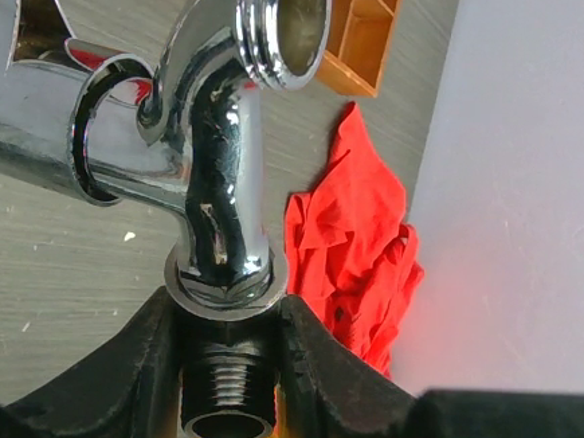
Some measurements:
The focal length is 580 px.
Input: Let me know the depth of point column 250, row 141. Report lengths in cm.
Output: 10.7
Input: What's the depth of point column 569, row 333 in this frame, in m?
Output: 0.763
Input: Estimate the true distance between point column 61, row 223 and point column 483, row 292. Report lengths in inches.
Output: 24.0
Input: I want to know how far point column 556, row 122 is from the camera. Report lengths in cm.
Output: 80.9
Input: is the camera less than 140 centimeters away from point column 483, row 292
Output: yes
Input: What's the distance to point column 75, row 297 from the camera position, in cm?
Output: 42.0
